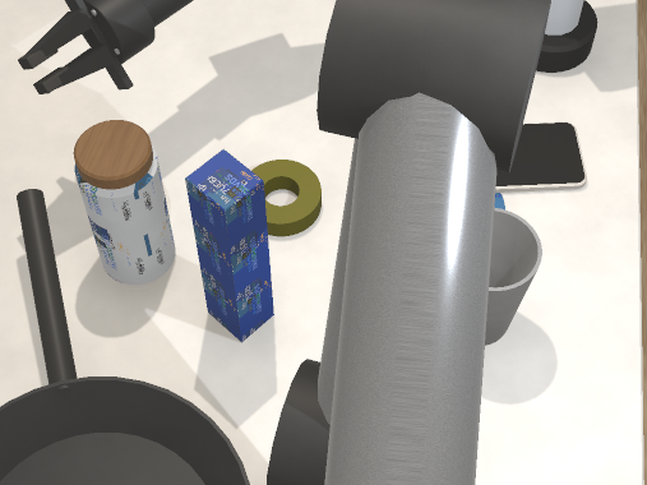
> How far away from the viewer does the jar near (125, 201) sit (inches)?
33.9 inches
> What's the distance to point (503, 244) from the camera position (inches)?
35.6 inches
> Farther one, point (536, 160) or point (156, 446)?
point (536, 160)
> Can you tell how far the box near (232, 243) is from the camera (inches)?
32.2 inches
